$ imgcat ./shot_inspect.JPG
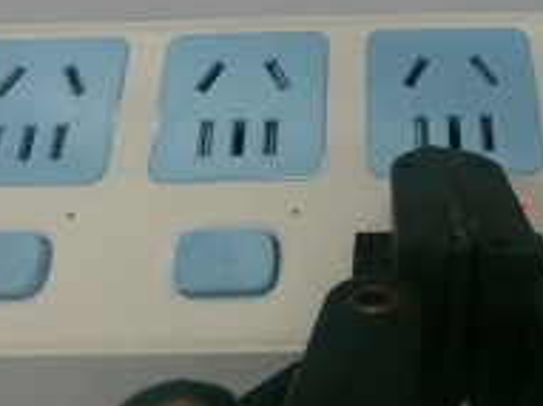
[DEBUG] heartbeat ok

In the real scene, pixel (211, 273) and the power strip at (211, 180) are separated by 18 mm, point to point.
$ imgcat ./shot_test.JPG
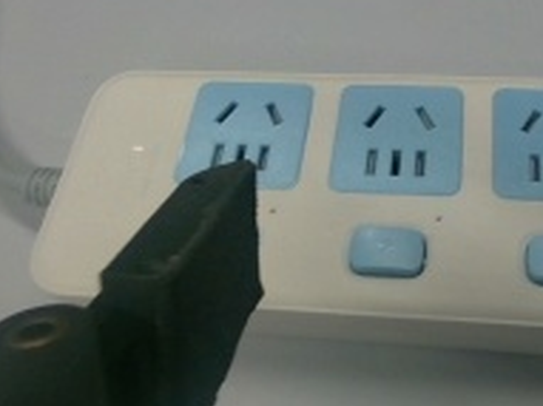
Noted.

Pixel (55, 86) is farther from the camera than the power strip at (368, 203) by 87 mm.
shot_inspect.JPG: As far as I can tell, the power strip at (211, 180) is 120 mm from the camera.
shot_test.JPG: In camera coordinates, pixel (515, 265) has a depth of 138 mm.
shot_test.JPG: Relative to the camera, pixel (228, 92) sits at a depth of 181 mm.
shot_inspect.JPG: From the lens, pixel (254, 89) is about 126 mm away.
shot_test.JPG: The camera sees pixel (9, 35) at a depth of 260 mm.
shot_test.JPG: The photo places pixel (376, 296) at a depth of 143 mm.
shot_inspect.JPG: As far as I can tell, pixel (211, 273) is 112 mm from the camera.
